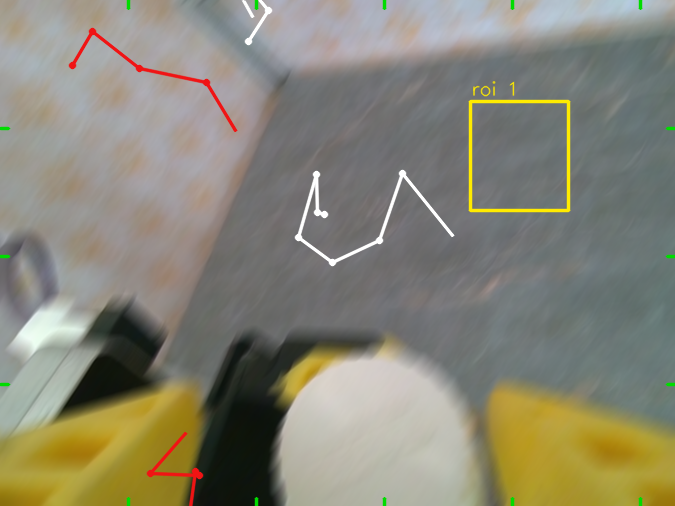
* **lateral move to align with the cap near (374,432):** right: 0.6 centimetres
